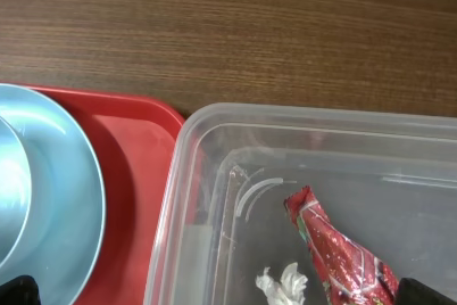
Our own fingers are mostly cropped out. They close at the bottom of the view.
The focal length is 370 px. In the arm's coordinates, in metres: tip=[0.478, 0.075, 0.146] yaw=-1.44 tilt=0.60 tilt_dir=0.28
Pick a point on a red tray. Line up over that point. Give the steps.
Red tray: pixel (132, 125)
Where the gripper would land: (240, 250)
Gap right in the picture ≈ -0.077 m
Gap up in the picture ≈ 0.086 m
Picture right, in the arm's axes = (cos(yaw), sin(yaw)) = (cos(-1.44), sin(-1.44)) = (0.130, -0.991)
Picture up, in the arm's axes = (-sin(yaw), cos(yaw)) = (0.991, 0.130)
Move = gap right · picture right + gap up · picture up = -0.077 · (0.130, -0.991) + 0.086 · (0.991, 0.130) = (0.075, 0.087) m
New position = tip + move = (0.478, 0.075) + (0.075, 0.087) = (0.553, 0.162) m
Length of the move = √(0.075² + 0.087²) = 0.115 m
Lined up already (within 0.02 m)? 0.115 ≥ 0.02, so no
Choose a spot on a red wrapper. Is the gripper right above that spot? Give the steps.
Red wrapper: pixel (359, 280)
Where the gripper would land: (240, 250)
Gap right in the picture ≈ 0.070 m
Gap up in the picture ≈ -0.015 m
Picture right, in the arm's axes = (cos(yaw), sin(yaw)) = (cos(-1.44), sin(-1.44)) = (0.130, -0.991)
Picture up, in the arm's axes = (-sin(yaw), cos(yaw)) = (0.991, 0.130)
Move = gap right · picture right + gap up · picture up = 0.070 · (0.130, -0.991) + (-0.015) · (0.991, 0.130) = (-0.006, -0.071) m
New position = tip + move = (0.478, 0.075) + (-0.006, -0.071) = (0.472, 0.004) m
Length of the move = √((-0.006)² + (-0.071)²) = 0.071 m
Lined up (within 0.02 m)? 0.071 ≥ 0.02, so no
